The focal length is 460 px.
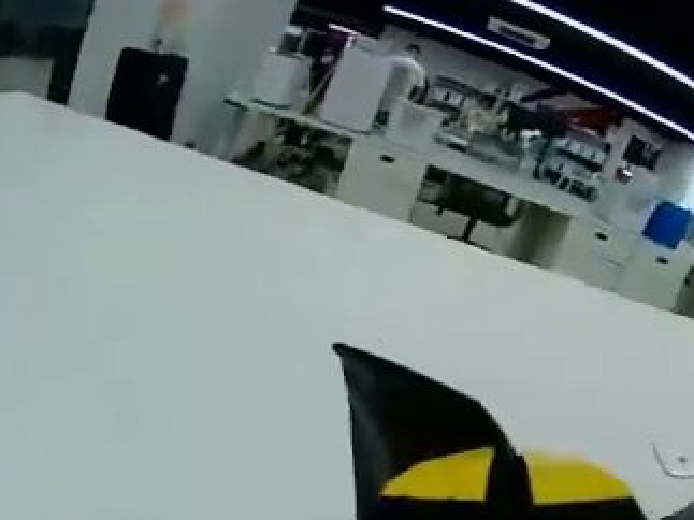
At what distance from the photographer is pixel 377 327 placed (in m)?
0.52

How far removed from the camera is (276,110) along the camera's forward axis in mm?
2269

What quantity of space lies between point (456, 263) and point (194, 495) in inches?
24.54

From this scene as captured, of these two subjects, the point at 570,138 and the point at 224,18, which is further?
the point at 570,138

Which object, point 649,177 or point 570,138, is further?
point 570,138

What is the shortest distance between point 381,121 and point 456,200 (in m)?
1.12

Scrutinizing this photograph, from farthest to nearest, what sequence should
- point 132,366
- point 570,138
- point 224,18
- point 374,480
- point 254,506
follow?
point 570,138 > point 224,18 > point 132,366 > point 254,506 > point 374,480

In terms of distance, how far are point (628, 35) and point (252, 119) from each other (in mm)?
3888

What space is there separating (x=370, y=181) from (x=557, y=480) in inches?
85.56

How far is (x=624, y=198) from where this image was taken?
6.790 feet

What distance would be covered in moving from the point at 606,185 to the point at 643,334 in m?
1.87

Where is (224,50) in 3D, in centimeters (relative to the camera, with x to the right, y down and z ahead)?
(-80.3, -118.7, 242.7)

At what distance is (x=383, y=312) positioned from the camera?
1.804 feet

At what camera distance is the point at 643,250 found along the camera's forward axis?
2008 mm

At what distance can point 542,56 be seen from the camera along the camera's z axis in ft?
15.97

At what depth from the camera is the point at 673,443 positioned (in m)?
0.37

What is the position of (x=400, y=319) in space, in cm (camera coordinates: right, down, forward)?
(6.4, 7.1, 54.5)

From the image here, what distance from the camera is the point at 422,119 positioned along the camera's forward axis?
2.20 metres

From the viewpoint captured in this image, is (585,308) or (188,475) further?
(585,308)

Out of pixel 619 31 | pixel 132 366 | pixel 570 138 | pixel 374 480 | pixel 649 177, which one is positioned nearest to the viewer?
pixel 374 480

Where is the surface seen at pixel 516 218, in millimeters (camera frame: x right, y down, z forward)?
(1212, -308, 3097)

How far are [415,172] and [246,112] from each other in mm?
1073

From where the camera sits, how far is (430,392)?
0.486 ft
